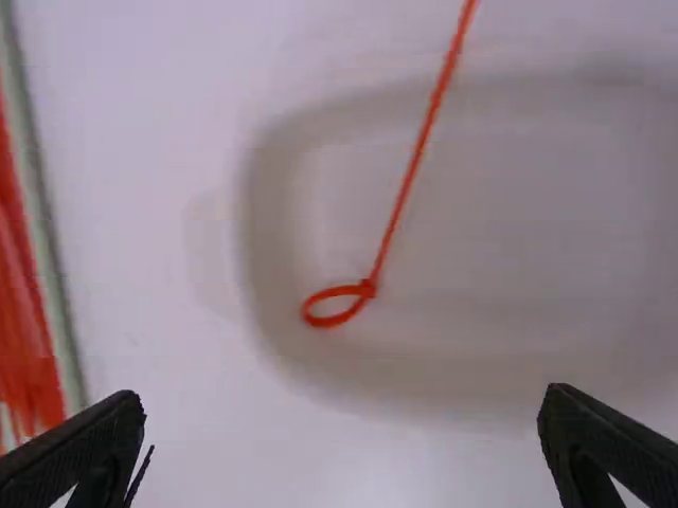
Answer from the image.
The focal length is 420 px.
left/right shift for the red strap @ (363, 291) = right by 0.4 inches
the red strap @ (363, 291) depth from viewpoint = 8.5 inches
